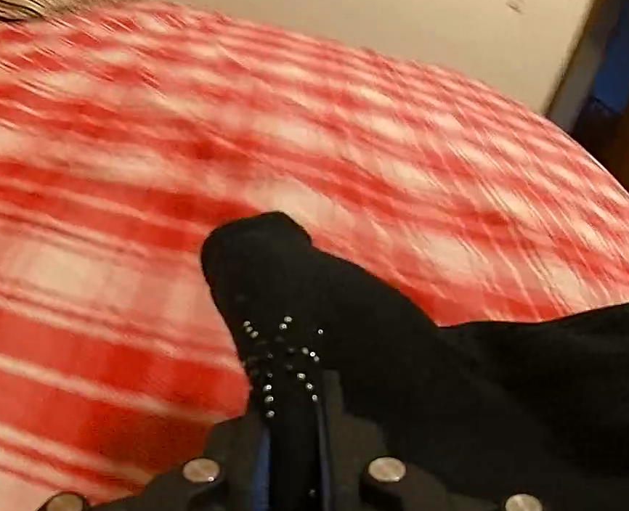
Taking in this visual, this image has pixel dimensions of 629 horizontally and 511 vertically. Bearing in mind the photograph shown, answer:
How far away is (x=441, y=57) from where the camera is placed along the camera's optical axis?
81.61 inches

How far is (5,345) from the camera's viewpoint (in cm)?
21.3

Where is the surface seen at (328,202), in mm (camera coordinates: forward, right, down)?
(448, 14, -53)

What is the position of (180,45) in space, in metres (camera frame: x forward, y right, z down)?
(0.777, -0.258, -0.416)

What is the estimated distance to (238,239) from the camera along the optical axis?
0.157 metres

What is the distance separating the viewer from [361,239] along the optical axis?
41.6cm

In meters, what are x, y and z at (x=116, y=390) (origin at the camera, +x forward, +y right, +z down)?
(0.220, -0.109, 0.074)

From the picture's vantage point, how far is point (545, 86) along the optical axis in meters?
2.233

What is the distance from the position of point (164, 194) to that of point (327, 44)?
3.379 feet

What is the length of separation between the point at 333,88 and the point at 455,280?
527mm

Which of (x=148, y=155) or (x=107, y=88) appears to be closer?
(x=148, y=155)

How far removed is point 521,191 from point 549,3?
2.047m

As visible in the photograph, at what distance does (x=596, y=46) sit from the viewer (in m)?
3.336

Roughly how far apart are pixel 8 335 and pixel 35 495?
0.103 m

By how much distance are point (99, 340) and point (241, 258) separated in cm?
14.7

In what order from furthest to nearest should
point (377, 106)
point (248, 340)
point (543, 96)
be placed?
1. point (543, 96)
2. point (377, 106)
3. point (248, 340)

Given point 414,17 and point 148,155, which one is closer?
point 148,155

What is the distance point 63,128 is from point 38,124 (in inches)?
1.36

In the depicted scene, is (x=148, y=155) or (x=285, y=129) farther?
(x=285, y=129)

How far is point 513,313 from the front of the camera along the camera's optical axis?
0.406 m

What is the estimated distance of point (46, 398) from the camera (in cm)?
20.0

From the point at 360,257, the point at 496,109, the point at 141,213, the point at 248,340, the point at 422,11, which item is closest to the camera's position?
the point at 248,340

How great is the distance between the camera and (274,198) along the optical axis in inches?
16.48
